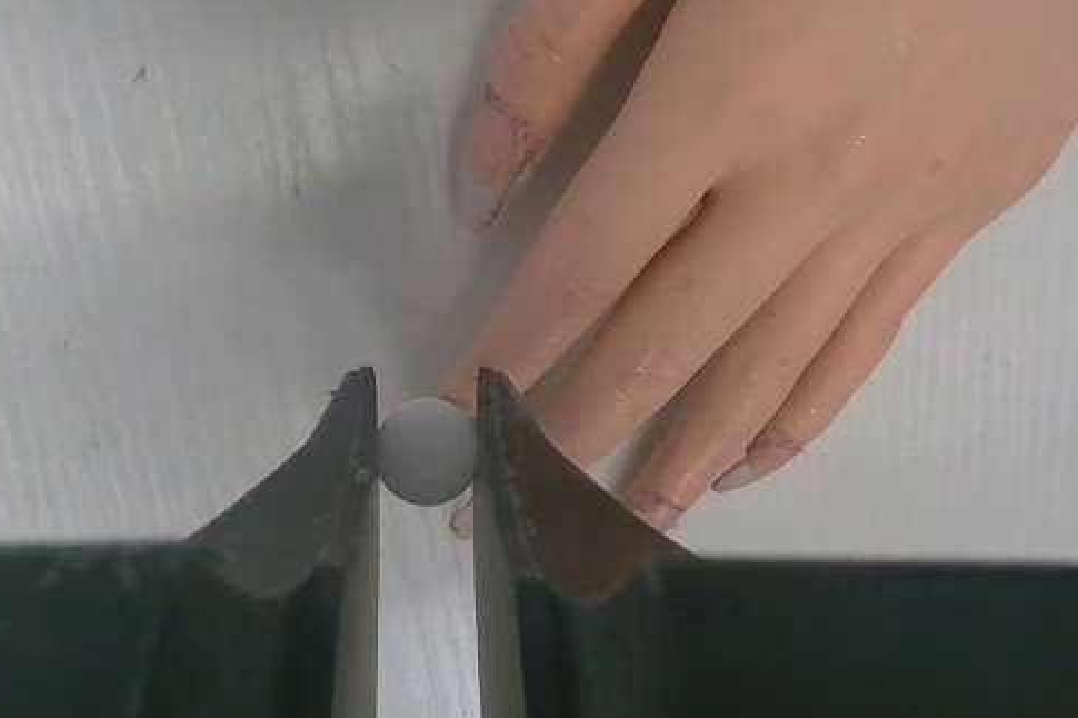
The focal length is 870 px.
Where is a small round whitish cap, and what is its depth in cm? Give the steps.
Pixel: (432, 447)
Opposite edges: (427, 399), (427, 505)
Apparent size = 505 - 399 = 106 px
Actual size ≈ 1.6 cm
Depth = focal length * actual size / apparent size = 870 * 1.6 / 106 = 13.1 cm
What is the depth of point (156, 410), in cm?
17.8
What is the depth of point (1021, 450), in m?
0.18
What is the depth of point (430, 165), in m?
0.17
